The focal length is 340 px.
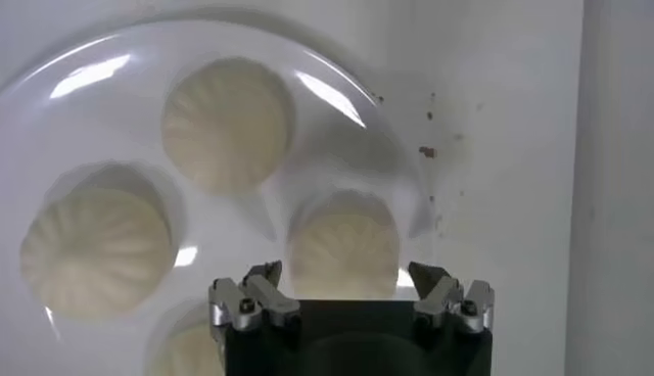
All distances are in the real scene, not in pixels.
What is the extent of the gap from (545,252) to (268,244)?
253 mm

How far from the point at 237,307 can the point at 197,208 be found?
0.372 feet

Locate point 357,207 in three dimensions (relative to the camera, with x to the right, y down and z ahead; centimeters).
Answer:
(2.0, 1.2, 26.2)

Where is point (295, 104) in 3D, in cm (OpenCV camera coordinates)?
(-2.5, -6.3, 24.4)

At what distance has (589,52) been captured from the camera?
0.313m

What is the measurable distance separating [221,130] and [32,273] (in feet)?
0.432

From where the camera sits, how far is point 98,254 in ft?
0.633

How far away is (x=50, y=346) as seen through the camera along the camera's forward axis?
21.9cm

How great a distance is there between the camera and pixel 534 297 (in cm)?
31.1

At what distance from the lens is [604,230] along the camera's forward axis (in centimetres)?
31.0

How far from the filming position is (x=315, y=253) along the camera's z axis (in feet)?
0.827

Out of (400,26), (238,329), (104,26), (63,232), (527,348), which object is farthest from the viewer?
(527,348)

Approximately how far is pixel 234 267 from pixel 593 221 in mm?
325

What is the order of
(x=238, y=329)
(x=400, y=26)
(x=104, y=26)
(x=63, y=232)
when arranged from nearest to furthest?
(x=238, y=329) → (x=63, y=232) → (x=104, y=26) → (x=400, y=26)

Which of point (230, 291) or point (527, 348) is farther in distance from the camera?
point (527, 348)

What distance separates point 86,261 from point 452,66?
296 mm

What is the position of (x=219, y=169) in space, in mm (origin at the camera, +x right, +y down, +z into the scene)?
(-75, -15, 227)

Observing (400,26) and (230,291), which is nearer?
(230,291)

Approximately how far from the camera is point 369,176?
261 mm

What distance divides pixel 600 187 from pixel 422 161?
178mm

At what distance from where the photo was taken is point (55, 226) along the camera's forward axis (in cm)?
18.8

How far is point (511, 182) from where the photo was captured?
301 millimetres

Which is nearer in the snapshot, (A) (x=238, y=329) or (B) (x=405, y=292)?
(A) (x=238, y=329)
